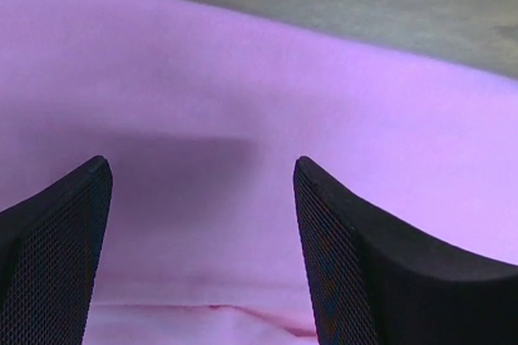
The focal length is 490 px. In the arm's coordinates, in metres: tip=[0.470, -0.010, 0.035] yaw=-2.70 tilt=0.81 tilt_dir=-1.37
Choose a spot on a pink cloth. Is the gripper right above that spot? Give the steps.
Pink cloth: at (39, 69)
Spot straight below the gripper: (190, 158)
Error right in the image ≈ -0.045 m
Error up in the image ≈ 0.030 m
Image right, in the arm's axes = (cos(yaw), sin(yaw)) = (cos(-2.70), sin(-2.70)) = (-0.904, -0.427)
Image up, in the arm's axes = (-sin(yaw), cos(yaw)) = (0.427, -0.904)
Move = error right · image right + error up · image up = -0.045 · (-0.904, -0.427) + 0.030 · (0.427, -0.904) = (0.053, -0.008) m
Goal = tip + move = (0.470, -0.010) + (0.053, -0.008) = (0.523, -0.018) m
Distance to move = √(0.053² + (-0.008)²) = 0.054 m
Lined up (within 0.02 m)? 0.054 ≥ 0.02, so no
